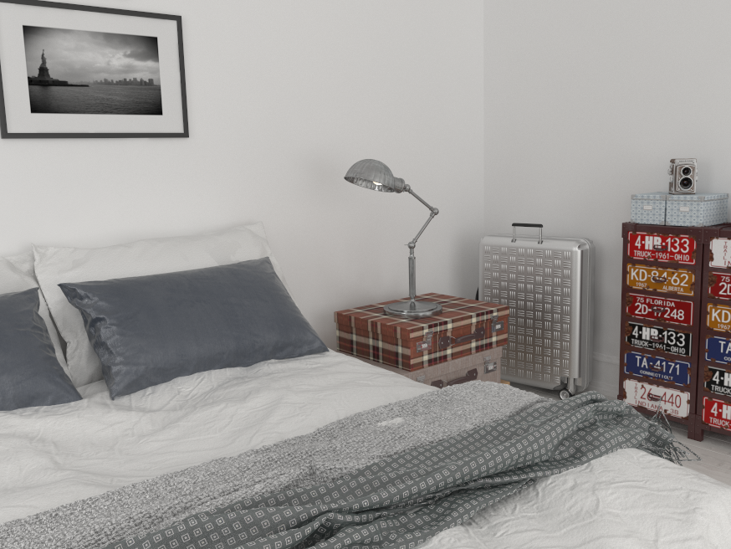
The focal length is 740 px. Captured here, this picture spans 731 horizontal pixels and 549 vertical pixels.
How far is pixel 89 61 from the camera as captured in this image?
2807 mm

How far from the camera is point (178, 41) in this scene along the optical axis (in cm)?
302

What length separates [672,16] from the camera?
11.0 feet

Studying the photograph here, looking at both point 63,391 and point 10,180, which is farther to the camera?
point 10,180

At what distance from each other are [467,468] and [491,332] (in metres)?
1.88

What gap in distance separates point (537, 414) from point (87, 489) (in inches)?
43.3

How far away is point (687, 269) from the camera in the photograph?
316cm

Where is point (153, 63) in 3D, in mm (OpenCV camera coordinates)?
(-846, -842, 2968)

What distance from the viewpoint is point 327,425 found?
1914 mm

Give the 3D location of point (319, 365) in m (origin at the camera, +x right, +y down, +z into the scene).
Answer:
(-0.16, 0.32, 2.63)

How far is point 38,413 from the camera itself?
208cm

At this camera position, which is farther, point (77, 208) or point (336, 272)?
point (336, 272)

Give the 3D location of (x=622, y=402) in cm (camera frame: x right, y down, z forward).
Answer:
(68, 34, 196)

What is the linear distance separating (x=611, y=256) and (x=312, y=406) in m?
2.21

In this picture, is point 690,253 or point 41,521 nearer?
point 41,521

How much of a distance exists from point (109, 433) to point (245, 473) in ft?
1.93

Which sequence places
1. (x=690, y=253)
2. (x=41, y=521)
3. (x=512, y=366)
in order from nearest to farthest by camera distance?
(x=41, y=521) < (x=690, y=253) < (x=512, y=366)

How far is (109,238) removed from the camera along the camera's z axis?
294 centimetres

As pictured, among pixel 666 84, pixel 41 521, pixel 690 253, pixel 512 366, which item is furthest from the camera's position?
pixel 512 366

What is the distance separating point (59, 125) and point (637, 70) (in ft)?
8.48

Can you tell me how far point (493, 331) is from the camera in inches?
135

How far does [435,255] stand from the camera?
4.14 meters

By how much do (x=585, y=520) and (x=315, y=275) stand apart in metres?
2.26
